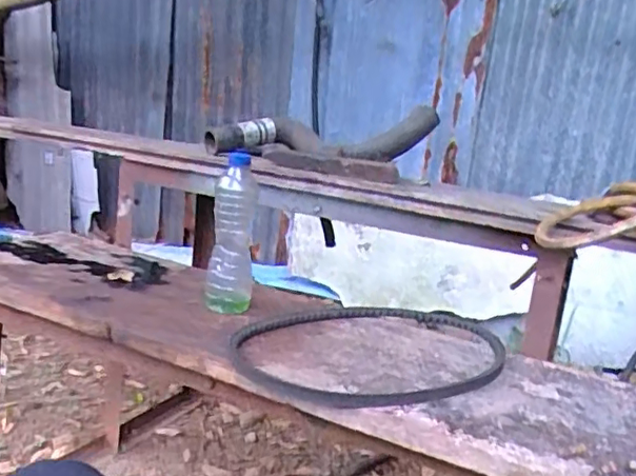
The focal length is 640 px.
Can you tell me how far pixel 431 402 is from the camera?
2.332 ft

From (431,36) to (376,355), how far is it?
1.365 metres

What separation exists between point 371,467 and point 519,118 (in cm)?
109.7

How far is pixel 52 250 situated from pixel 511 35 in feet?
4.517

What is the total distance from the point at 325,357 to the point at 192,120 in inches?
76.19

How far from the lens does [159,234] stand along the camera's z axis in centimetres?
280.2

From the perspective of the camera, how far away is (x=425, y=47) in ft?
6.362

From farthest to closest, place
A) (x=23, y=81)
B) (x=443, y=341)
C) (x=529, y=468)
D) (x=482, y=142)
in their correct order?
(x=23, y=81)
(x=482, y=142)
(x=443, y=341)
(x=529, y=468)

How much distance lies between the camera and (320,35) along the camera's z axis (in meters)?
2.093

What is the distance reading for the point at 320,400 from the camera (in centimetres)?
69.0

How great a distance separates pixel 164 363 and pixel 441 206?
0.435m

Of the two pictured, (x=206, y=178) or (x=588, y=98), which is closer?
(x=206, y=178)

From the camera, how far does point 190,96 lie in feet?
8.171

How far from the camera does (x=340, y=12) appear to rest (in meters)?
2.101

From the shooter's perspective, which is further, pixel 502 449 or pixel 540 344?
pixel 540 344

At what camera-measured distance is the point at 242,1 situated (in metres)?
2.328

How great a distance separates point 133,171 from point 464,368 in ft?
2.361

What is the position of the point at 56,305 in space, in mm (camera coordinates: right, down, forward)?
(-354, 92, 865)

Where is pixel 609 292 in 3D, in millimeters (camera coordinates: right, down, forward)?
(870, 162, 1910)

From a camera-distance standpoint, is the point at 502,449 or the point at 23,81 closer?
the point at 502,449

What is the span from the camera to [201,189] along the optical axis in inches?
44.94

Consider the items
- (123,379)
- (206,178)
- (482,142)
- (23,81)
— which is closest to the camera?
(206,178)

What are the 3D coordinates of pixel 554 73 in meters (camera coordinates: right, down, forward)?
(0.664, -0.463, 1.794)
